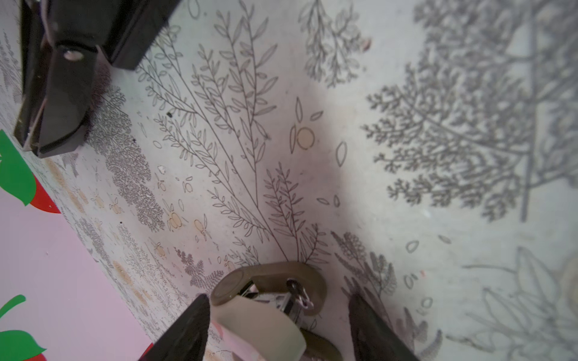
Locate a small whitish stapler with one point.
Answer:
[259, 325]

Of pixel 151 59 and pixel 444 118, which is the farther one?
pixel 151 59

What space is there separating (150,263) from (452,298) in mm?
247

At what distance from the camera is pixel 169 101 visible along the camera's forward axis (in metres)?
0.10

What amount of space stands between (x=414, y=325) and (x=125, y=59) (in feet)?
0.56

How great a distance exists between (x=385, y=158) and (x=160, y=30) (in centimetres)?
10.4

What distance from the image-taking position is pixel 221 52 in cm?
7.7

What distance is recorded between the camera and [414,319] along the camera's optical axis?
83 millimetres

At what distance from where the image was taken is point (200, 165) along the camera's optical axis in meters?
0.11

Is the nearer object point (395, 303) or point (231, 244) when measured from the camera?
point (395, 303)

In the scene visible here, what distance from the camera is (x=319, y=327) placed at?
0.382 feet

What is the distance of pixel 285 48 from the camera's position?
0.216 ft

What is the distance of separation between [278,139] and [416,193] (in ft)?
0.17

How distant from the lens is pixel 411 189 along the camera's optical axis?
6.5 cm

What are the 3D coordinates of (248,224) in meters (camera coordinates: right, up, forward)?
(-0.018, -0.018, 0.110)

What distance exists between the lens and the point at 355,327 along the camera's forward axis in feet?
0.28

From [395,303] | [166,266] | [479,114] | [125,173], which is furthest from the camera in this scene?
[166,266]

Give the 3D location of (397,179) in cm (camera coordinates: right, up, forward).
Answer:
(3.8, 0.3, 6.5)
